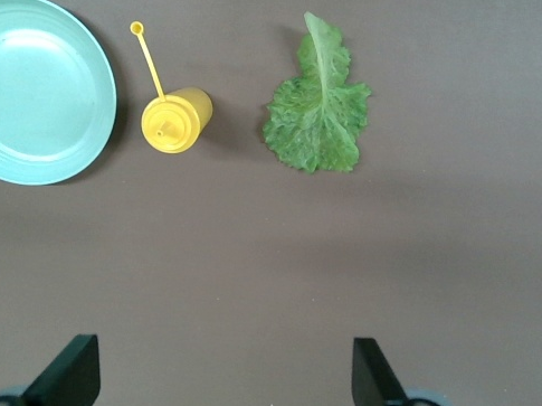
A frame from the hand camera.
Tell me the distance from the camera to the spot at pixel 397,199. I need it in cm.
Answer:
52.1 cm
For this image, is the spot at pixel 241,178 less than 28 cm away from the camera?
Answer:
no
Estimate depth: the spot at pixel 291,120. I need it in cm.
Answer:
47.2 cm
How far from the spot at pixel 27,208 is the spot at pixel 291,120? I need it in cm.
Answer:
32.7 cm
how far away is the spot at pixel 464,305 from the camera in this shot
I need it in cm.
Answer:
56.8 cm
